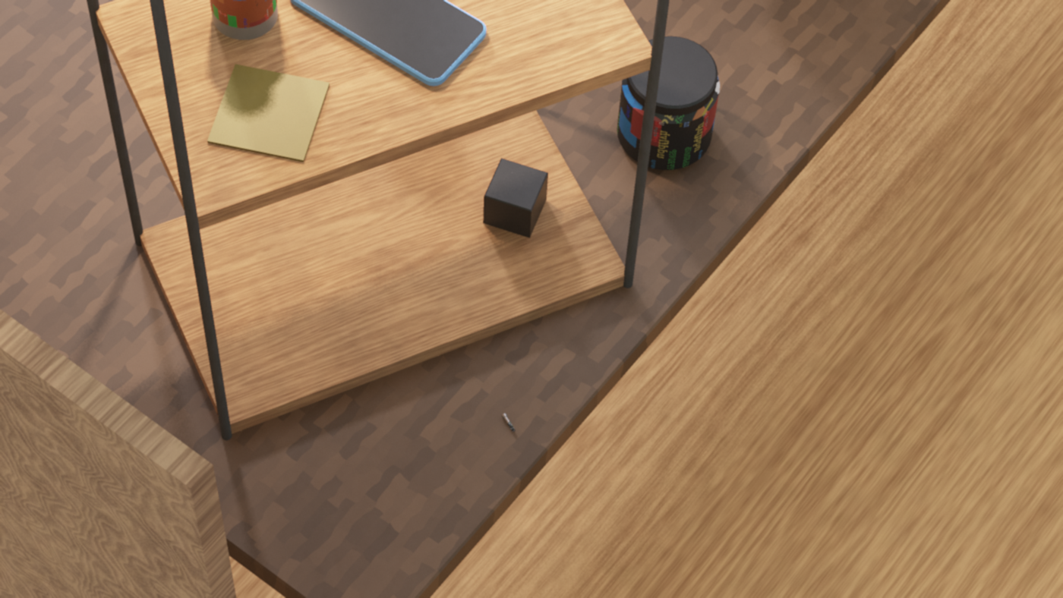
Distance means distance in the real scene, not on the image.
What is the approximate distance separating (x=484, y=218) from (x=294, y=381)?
0.762 feet

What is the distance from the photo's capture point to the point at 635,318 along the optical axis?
2110 mm

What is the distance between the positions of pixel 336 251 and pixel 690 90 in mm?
348

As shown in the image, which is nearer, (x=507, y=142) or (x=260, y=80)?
(x=260, y=80)

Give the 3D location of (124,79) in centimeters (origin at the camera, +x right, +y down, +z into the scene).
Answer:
(-31.4, -17.0, 182.7)

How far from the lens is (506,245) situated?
6.976 feet

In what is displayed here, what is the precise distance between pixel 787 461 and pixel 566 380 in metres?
0.914

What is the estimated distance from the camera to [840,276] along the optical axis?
3078 mm

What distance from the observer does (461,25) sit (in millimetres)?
1842

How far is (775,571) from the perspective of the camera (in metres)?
2.852

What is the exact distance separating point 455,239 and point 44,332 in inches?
14.69

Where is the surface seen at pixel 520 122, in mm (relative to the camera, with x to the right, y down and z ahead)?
(-10, -164, 2198)

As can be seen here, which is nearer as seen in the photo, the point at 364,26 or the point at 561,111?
the point at 364,26

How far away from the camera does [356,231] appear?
2129 mm

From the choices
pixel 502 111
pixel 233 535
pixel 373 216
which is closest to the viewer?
pixel 502 111

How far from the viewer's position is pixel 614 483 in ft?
9.539

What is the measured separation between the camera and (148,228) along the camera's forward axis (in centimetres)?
212.3
